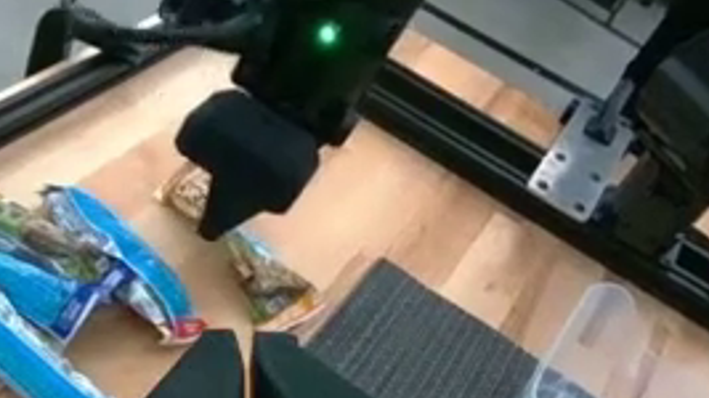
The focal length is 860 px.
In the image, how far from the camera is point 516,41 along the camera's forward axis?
300.9 centimetres

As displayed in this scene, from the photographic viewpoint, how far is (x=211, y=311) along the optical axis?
49.3cm

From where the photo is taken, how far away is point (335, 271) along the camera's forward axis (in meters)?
0.561

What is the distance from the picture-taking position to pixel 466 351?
555mm

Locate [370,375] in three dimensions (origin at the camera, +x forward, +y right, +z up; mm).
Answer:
(506, 7, -102)

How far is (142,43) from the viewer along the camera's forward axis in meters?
0.610

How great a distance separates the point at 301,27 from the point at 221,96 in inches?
2.09

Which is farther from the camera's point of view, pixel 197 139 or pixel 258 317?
pixel 258 317

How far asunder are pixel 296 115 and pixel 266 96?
17 millimetres

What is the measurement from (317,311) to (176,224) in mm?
103

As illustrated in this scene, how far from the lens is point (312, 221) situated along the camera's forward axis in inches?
23.13

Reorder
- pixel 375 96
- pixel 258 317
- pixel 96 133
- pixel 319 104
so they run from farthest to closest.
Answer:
pixel 375 96 > pixel 96 133 > pixel 258 317 > pixel 319 104

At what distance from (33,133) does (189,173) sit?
10.8 cm

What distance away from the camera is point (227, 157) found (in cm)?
38.6

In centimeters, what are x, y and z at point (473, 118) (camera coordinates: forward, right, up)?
(74.1, 9.3, 6.6)

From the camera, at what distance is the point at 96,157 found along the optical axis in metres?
0.548

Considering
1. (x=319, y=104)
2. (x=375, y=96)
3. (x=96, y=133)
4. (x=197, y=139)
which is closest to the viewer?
(x=197, y=139)

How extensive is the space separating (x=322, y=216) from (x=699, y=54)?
25.8 centimetres

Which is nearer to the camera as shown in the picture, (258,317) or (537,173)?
(258,317)

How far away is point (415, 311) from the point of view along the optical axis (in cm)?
56.3

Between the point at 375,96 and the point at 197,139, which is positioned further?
the point at 375,96

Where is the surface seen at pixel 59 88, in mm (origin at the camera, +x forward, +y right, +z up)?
(568, -202, 77)

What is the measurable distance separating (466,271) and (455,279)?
1.5cm
